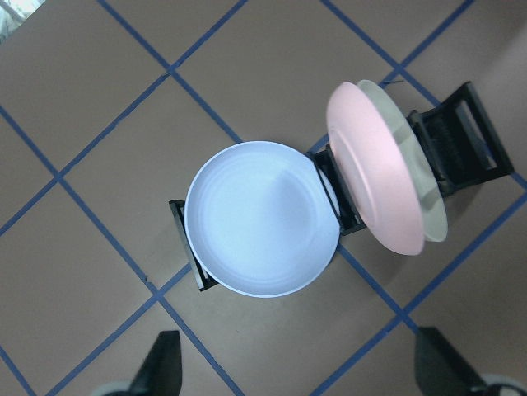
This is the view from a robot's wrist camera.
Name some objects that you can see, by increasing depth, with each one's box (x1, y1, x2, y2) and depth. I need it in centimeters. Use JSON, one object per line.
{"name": "white plate", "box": [327, 82, 424, 255], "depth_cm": 33.2}
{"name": "black dish rack", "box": [169, 82, 515, 291], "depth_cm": 48.1}
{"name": "white plate", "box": [184, 142, 339, 297], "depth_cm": 50.6}

